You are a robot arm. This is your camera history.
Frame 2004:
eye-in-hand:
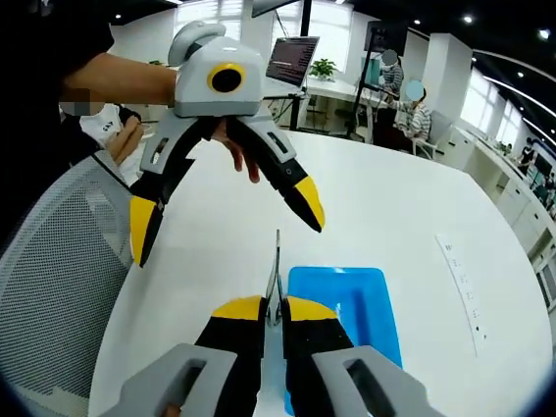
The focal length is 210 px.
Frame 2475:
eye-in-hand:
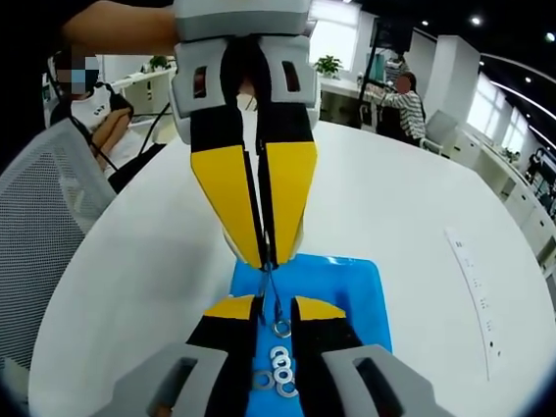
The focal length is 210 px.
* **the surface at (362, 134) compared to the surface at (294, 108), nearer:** the surface at (294, 108)
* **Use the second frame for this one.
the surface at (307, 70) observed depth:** 9.3 cm
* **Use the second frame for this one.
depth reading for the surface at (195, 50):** 8.5 cm
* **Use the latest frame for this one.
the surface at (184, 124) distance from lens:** 7.9 cm
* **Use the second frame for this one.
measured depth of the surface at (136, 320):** 14.3 cm
